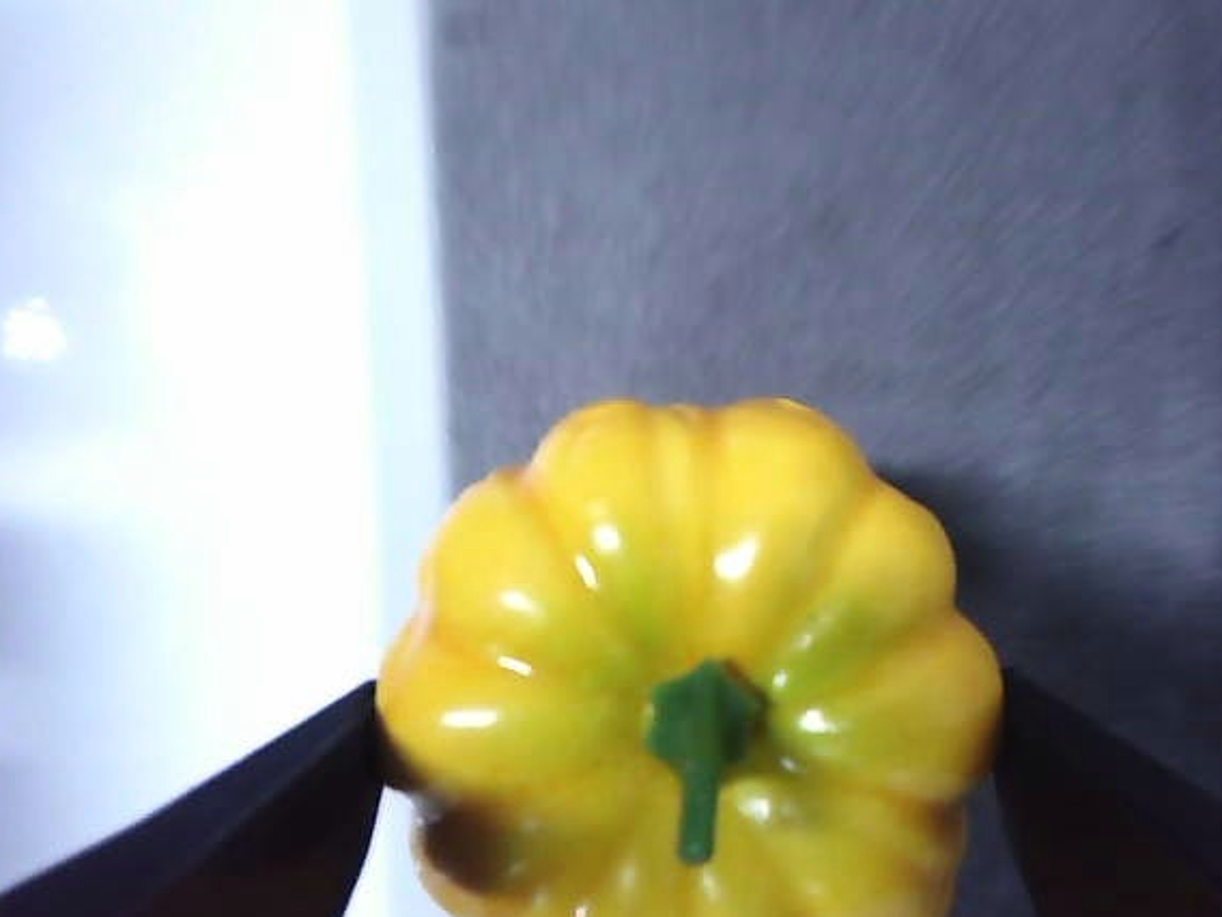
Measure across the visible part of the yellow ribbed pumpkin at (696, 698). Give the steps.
Actual size: about 6.7 cm
Endpoints: (379, 698), (999, 698)
Size in pixels = 999 - 379 = 620 px
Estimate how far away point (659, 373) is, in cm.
19.7
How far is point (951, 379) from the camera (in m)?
0.192
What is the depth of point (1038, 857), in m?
0.105
